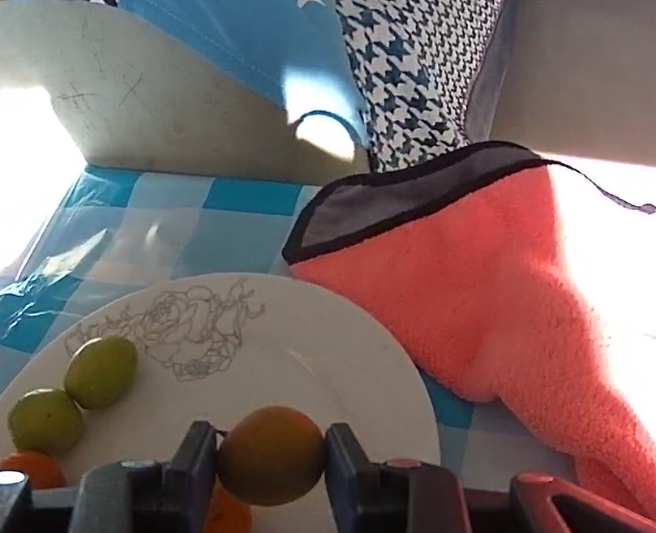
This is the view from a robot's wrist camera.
Which object has the greater depth, the spot at column 639, row 366 or the spot at column 480, row 9?
A: the spot at column 480, row 9
B: the spot at column 639, row 366
Answer: A
How much distance separates the camera from the spot at column 641, row 122?
A: 59.8 inches
B: 19.4 inches
C: 34.1 inches
D: 11.1 inches
Answer: C
How far away does the spot at column 598, row 523 sit from the point where this was shot?
A: 2.9 inches
B: 5.0 inches
Answer: A
Distance of the spot at column 79, row 58 relative to the spot at column 480, row 9?
A: 20.7 inches
B: 14.3 inches
Answer: A
Is the distance from the camera to the spot at column 319, row 299 smaller than the distance from the camera to the spot at column 79, row 58?
A: Yes
B: No
Answer: A
depth from camera for the spot at column 121, row 132
A: 14.6 inches
B: 9.2 inches
Answer: A
Checking: how far is the spot at column 598, row 523 from the spot at column 641, row 122?
A: 37.8 inches
B: 156.1 inches
C: 60.7 inches
D: 97.3 inches
Answer: A
